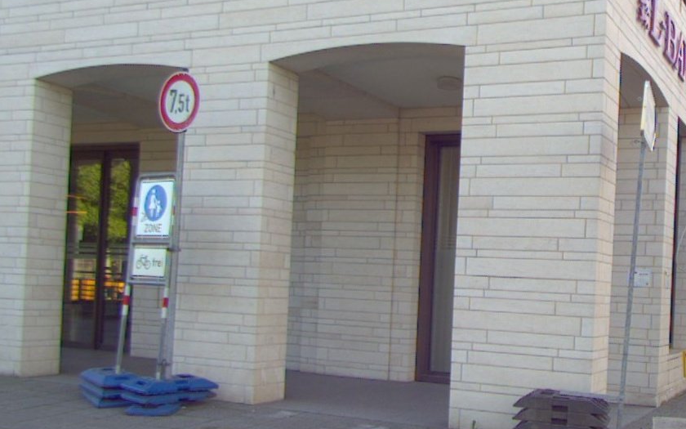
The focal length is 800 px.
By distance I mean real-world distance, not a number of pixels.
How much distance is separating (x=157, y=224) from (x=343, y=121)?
3.79 metres

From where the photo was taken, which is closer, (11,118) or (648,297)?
(648,297)

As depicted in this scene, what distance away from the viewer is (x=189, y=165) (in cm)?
974

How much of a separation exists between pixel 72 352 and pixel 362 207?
5.41m

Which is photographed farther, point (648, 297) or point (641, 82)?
point (648, 297)

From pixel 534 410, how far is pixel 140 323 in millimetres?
8727

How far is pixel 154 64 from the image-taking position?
1037 cm

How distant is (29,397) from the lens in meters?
9.43

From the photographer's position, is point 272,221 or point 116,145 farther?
point 116,145

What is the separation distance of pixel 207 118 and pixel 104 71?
7.47 ft

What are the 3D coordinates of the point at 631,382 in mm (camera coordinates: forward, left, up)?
(9401, -3540, -1989)

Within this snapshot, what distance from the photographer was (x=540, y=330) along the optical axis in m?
7.26

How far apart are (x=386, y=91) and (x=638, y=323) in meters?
4.47

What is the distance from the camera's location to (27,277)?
11.2m

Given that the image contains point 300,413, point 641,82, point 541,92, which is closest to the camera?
point 641,82

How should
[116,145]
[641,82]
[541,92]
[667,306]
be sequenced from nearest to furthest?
1. [641,82]
2. [541,92]
3. [667,306]
4. [116,145]

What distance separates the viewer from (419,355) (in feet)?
38.0

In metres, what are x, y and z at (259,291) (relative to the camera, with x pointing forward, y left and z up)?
(9.26, 0.89, -0.83)

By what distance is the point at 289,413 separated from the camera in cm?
840

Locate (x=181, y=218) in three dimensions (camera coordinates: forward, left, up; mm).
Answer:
(9715, 1760, -57)

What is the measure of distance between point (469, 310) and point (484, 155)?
4.78 ft

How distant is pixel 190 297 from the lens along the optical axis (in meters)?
9.58

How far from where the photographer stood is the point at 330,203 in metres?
12.1
